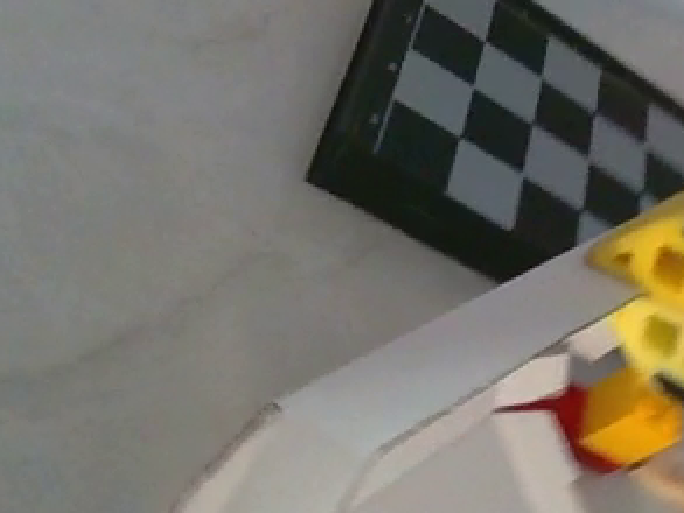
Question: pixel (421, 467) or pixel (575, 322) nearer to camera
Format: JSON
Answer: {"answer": "pixel (575, 322)"}

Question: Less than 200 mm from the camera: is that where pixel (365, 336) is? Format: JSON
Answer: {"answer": false}

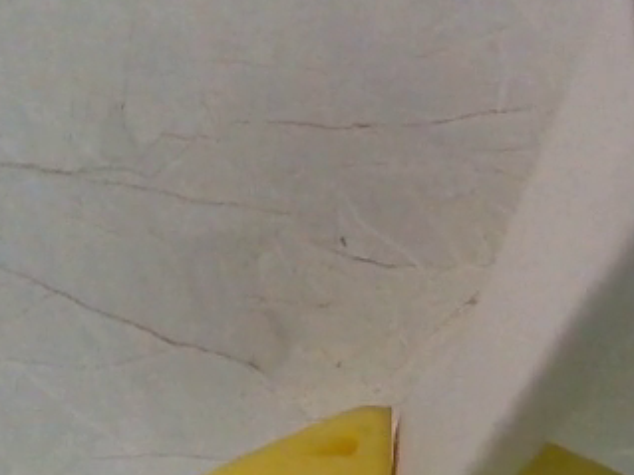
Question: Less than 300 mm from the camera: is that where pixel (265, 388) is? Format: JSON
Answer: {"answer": true}

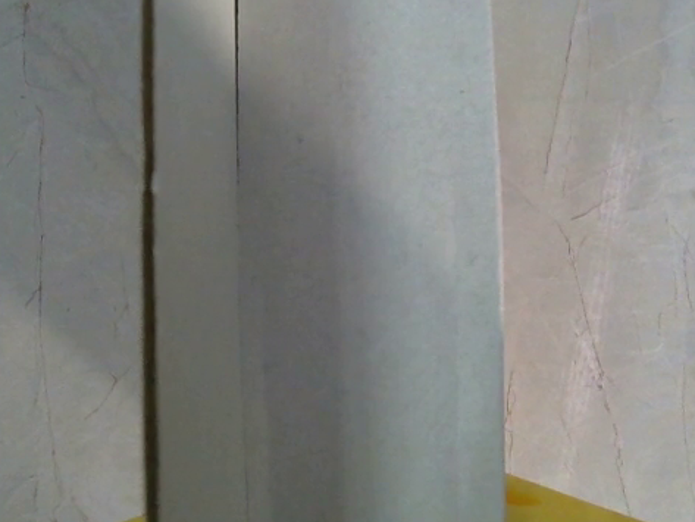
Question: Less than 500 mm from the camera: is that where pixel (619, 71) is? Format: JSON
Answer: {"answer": true}

